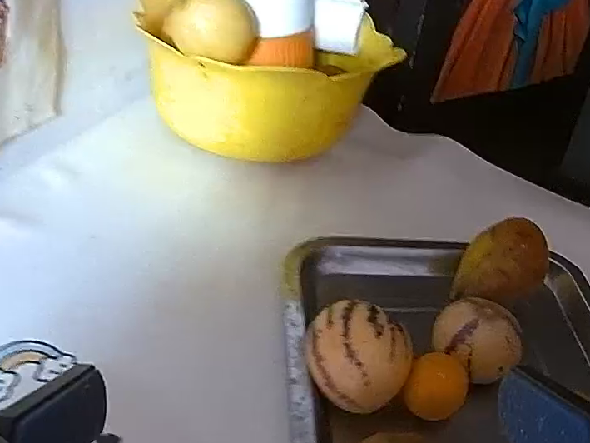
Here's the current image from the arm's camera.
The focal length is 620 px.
Q: Which way, left or right, should the pale round fruit at (359, 351) be dragged across the image to reach the metal tray at (571, 340)?
A: right
Q: The gripper's maximum opening is 3 centimetres. Is the pale round fruit at (359, 351) narrow enough to go between the fingers? (yes/no)
A: No
Q: Given the yellow bowl at (238, 111), is the pale round fruit at (359, 351) left or right of it in the image?
A: right
Q: Assuming the pale round fruit at (359, 351) stays put, should the yellow bowl at (238, 111) be carried down or up in the picture to reach it?
A: down
